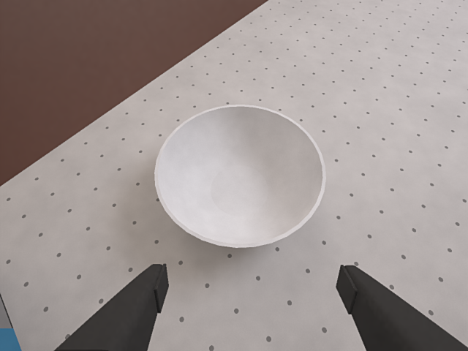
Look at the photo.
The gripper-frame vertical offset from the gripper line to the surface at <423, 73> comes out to nine centimetres up.
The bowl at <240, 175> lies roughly seventeen centimetres from the fingertips.
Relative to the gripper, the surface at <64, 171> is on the left.
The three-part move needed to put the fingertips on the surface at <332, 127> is twelve centimetres right, three centimetres up and twenty-three centimetres forward.
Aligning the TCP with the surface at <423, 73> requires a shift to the right.
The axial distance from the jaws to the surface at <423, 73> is thirty-three centimetres.
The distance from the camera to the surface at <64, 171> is thirty centimetres.
